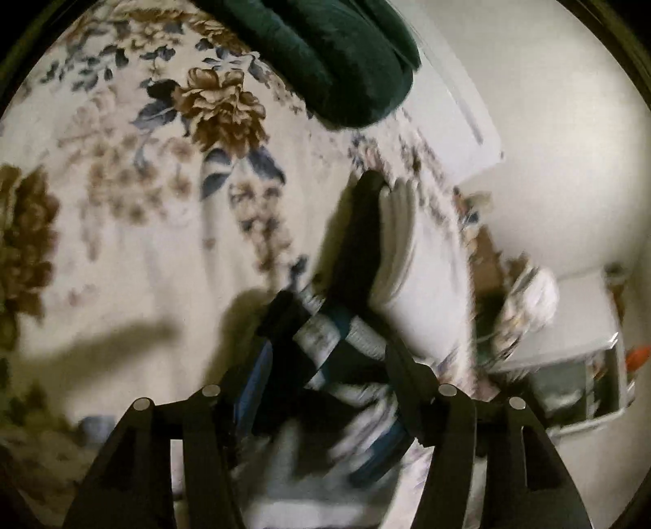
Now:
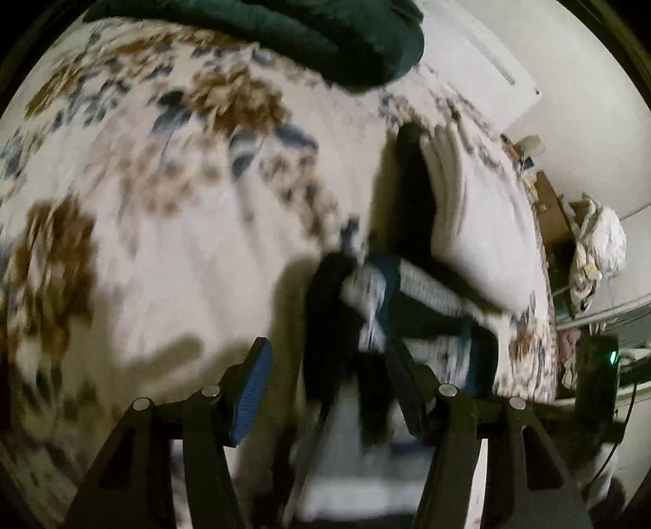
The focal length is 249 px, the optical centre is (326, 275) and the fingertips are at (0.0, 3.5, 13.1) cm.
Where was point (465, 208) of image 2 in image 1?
[410, 264]
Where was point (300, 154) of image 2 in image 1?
[268, 183]
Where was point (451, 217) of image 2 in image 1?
[396, 272]
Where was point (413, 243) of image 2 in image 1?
[352, 290]
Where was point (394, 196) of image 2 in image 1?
[343, 242]
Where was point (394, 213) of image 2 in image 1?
[340, 258]
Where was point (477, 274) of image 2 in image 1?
[408, 325]
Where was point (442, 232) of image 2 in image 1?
[383, 284]
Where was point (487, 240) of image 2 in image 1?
[423, 295]
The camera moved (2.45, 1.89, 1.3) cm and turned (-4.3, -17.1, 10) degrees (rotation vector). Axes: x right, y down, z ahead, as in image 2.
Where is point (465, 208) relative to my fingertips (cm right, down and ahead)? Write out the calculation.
Match in image 1: (410, 264)
Lens distortion: too large to triangulate
Depth ≈ 22.5 cm
Right of the camera ≈ 14.5 cm
Down from the camera ≈ -7.1 cm
From the fingertips = (right, down, depth) - fingertips = (14.5, -7.1, 22.5) - (0.0, 3.5, 13.1) = (14.5, -10.6, 9.4) cm
Between the fingers? no
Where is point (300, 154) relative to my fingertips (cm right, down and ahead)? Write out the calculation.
Match in image 1: (268, 183)
Lens distortion: too large to triangulate
Depth ≈ 26.7 cm
Right of the camera ≈ -3.1 cm
Down from the camera ≈ -14.3 cm
From the fingertips = (right, down, depth) - fingertips = (-3.1, -14.3, 26.7) - (0.0, 3.5, 13.1) = (-3.1, -17.8, 13.6) cm
Between the fingers? no
